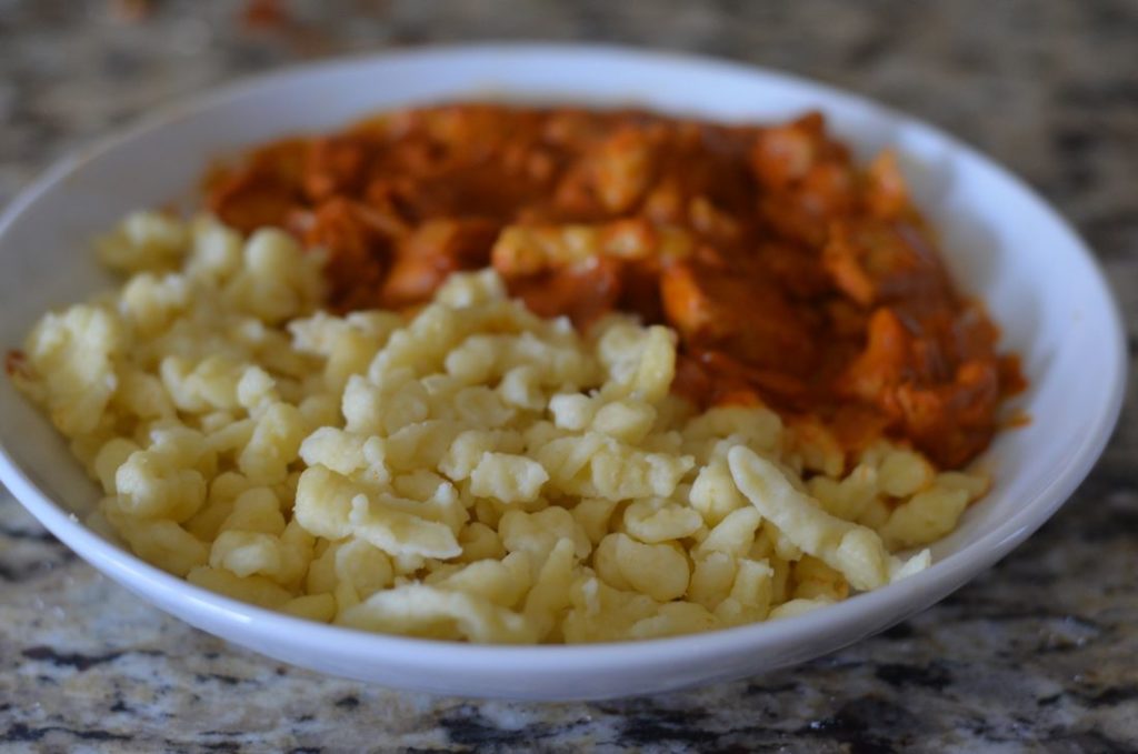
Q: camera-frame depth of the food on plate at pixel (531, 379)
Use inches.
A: I'd estimate 12.1 inches.
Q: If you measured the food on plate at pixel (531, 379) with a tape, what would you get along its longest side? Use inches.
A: 7.1 inches end to end.
